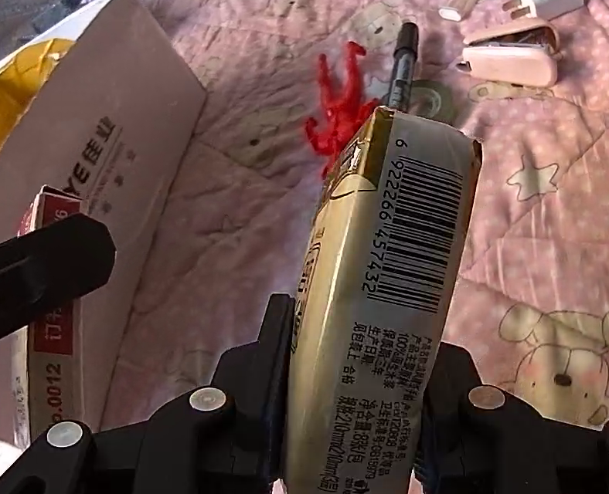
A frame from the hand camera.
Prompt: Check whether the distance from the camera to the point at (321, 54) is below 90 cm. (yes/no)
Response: yes

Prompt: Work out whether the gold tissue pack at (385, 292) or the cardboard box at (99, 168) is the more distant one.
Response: The farther one is the cardboard box.

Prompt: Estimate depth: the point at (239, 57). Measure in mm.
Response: Depth: 397 mm.

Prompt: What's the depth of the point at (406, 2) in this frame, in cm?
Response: The point at (406, 2) sits about 33.4 cm away.

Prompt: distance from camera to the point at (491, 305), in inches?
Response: 7.7 in or so.

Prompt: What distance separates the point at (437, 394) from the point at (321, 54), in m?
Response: I'd say 0.315 m.

